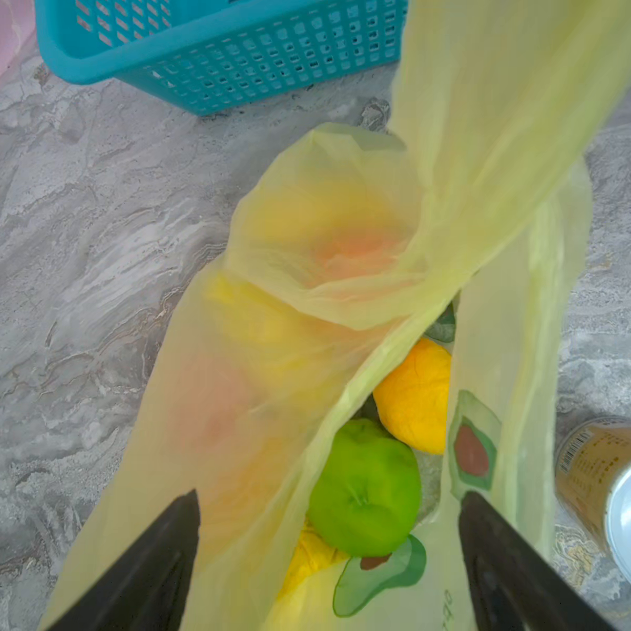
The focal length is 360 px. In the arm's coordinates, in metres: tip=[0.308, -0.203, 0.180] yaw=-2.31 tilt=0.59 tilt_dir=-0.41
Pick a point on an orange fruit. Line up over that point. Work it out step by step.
Orange fruit: pixel (414, 396)
Going straight down, the gripper lands at: (366, 420)
Error right in the picture ≈ 0.028 m
Error up in the picture ≈ 0.016 m
Picture right, in the arm's axes = (cos(yaw), sin(yaw)) = (cos(-2.31), sin(-2.31)) = (-0.674, -0.739)
Picture up, in the arm's axes = (-sin(yaw), cos(yaw)) = (0.739, -0.674)
Move = error right * picture right + error up * picture up = 0.028 * (-0.674, -0.739) + 0.016 * (0.739, -0.674) = (-0.007, -0.031) m
Target = tip + move = (0.308, -0.203) + (-0.007, -0.031) = (0.301, -0.234) m
Length of the move = sqrt((-0.007)^2 + (-0.031)^2) = 0.032 m
Lined up before the move (within 0.02 m)? 0.032 >= 0.02, so no
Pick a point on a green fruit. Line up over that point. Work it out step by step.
Green fruit: pixel (365, 492)
Going straight down, the gripper lands at: (366, 420)
Error right in the picture ≈ 0.001 m
Error up in the picture ≈ -0.031 m
Picture right, in the arm's axes = (cos(yaw), sin(yaw)) = (cos(-2.31), sin(-2.31)) = (-0.674, -0.739)
Picture up, in the arm's axes = (-sin(yaw), cos(yaw)) = (0.739, -0.674)
Move = error right * picture right + error up * picture up = 0.001 * (-0.674, -0.739) + (-0.031) * (0.739, -0.674) = (-0.024, 0.020) m
Target = tip + move = (0.308, -0.203) + (-0.024, 0.020) = (0.284, -0.183) m
Length of the move = sqrt((-0.024)^2 + 0.020^2) = 0.031 m
Lined up before the move (within 0.02 m)? 0.031 >= 0.02, so no
